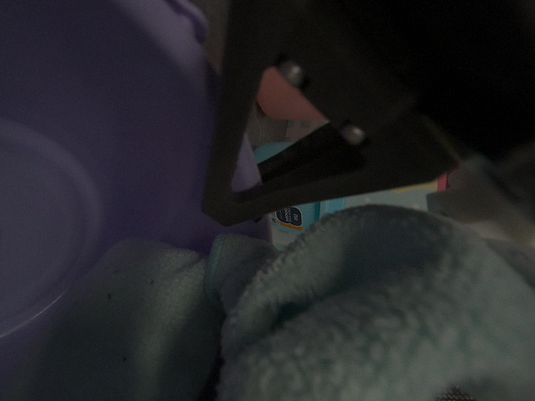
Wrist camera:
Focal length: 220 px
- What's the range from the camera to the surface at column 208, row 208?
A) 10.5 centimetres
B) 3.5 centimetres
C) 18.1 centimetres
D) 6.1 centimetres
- A
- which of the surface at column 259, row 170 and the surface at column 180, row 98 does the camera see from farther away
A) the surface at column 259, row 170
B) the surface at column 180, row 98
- A
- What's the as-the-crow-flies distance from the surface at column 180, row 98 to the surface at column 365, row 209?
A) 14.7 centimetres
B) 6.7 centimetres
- B
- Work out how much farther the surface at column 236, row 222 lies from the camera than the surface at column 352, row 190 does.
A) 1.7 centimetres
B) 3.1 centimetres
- B
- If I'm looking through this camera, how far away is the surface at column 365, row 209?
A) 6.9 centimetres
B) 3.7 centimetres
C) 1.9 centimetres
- A
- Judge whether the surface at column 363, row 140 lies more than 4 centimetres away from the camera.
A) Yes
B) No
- A
